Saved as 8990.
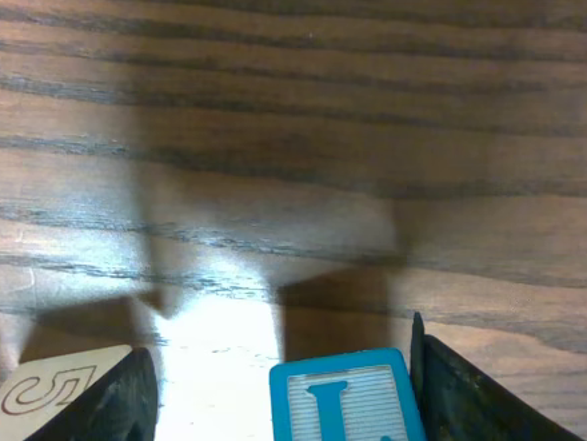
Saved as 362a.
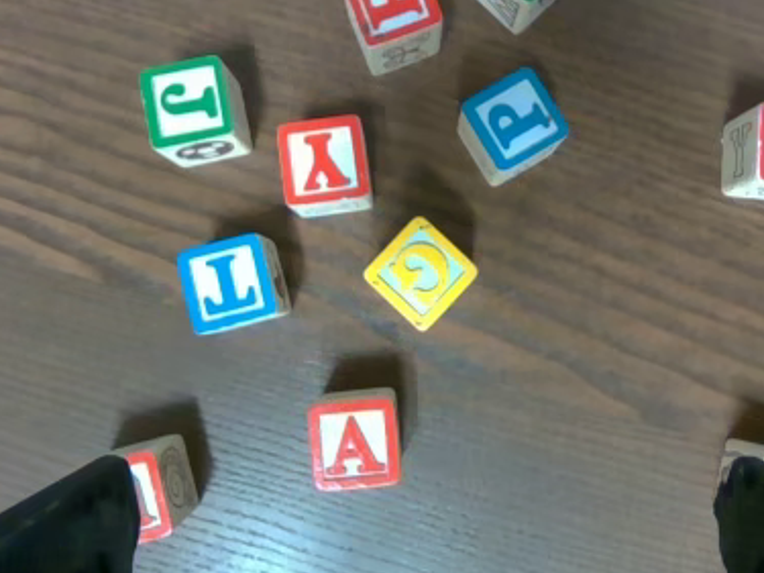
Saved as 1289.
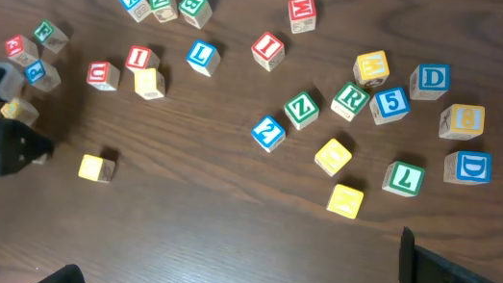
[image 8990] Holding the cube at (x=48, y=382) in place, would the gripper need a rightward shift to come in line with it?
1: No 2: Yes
1
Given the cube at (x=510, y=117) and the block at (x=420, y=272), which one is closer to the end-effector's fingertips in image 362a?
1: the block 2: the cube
1
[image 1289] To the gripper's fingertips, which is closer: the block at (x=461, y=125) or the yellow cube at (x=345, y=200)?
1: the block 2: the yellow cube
2
